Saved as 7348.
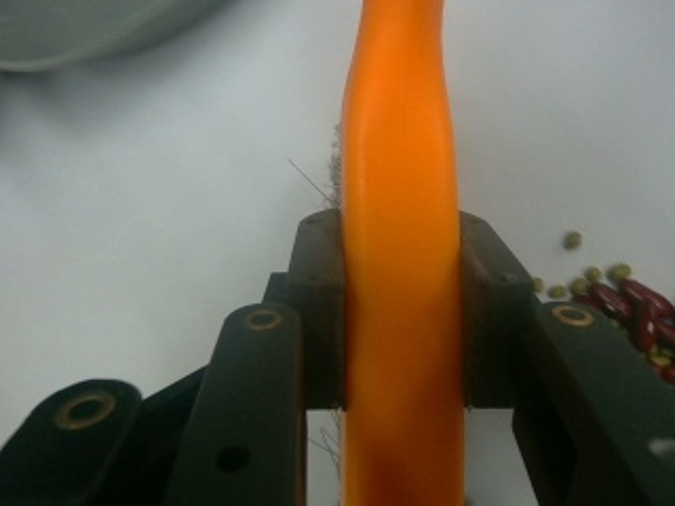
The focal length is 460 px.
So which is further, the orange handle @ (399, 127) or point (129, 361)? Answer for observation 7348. Point (129, 361)
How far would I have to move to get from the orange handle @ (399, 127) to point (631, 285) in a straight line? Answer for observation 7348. 9.9 cm
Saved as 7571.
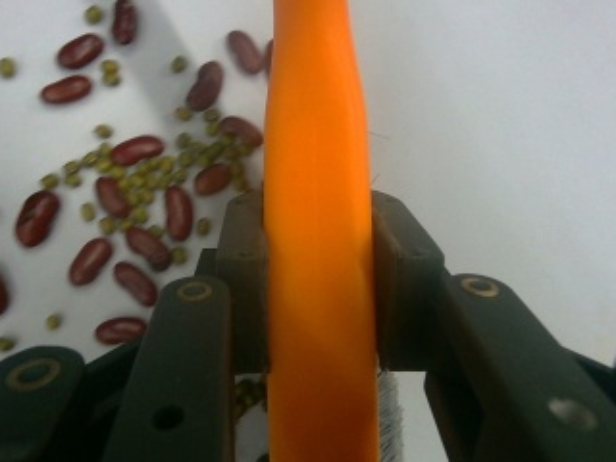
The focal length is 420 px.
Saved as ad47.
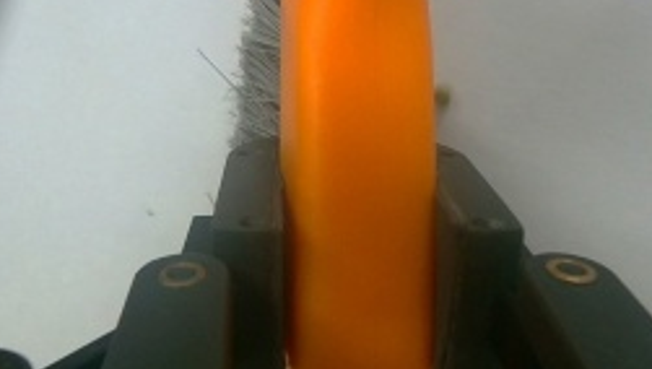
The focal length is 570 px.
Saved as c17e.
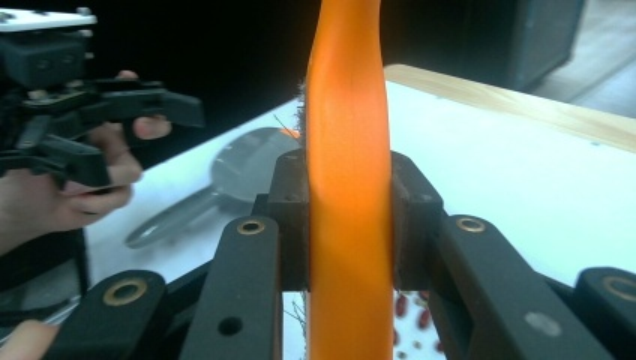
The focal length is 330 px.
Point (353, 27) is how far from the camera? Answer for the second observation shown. 15.8 cm
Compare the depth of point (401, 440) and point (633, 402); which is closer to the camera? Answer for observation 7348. Point (633, 402)
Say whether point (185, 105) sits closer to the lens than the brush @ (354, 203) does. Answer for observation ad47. No
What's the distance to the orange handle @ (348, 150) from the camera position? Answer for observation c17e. 7.6 cm
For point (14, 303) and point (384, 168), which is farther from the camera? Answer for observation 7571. Point (384, 168)
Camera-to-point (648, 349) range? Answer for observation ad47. 5.9 cm
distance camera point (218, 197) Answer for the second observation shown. 13.2 cm
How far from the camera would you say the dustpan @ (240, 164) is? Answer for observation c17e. 43.2 cm
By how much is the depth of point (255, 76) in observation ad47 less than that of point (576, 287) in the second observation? 2.9 cm
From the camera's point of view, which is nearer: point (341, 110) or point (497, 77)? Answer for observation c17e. Point (341, 110)
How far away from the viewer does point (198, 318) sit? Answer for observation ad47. 6.4 cm
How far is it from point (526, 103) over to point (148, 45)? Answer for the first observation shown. 15.8 cm
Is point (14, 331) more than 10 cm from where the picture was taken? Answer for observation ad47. Yes
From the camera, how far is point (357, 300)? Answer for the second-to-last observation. 8.0 cm
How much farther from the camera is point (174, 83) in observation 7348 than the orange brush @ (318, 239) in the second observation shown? 12.6 cm
